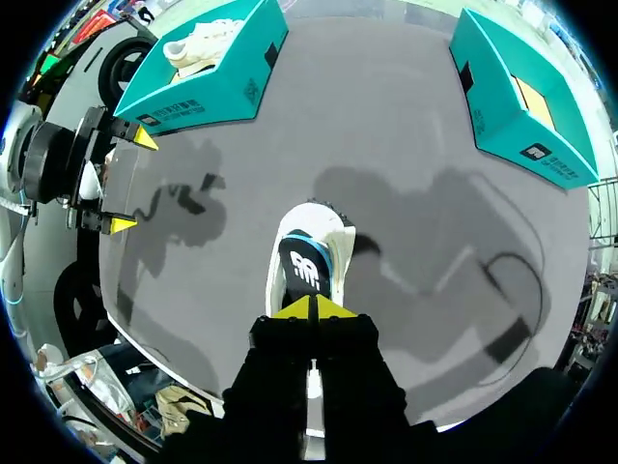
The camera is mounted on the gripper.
Operator: Camera-to-point (372, 151) range, in cm?
Robot: 28.8 cm
Operator: What's the depth to point (286, 148), in cm?
Robot: 31.3 cm
Operator: Is point (429, 110) nearer the camera than point (347, 330) is?
Robot: no
